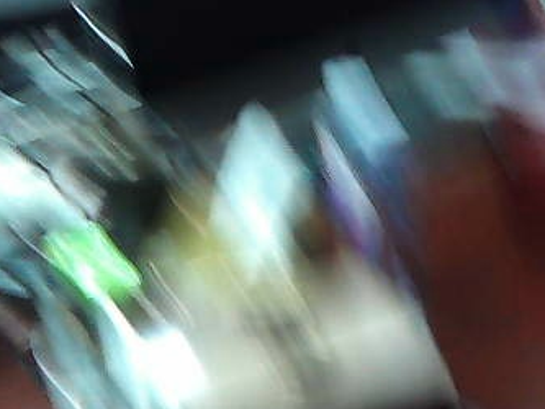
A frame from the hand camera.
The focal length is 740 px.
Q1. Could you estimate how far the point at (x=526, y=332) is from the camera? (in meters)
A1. 0.606 m

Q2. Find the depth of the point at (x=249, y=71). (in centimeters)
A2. 77.8 cm

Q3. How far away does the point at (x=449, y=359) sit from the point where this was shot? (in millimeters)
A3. 584 mm

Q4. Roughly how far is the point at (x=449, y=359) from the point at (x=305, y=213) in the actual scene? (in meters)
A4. 0.160 m

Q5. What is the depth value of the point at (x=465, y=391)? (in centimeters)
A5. 54.3 cm

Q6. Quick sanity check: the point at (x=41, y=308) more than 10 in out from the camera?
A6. yes

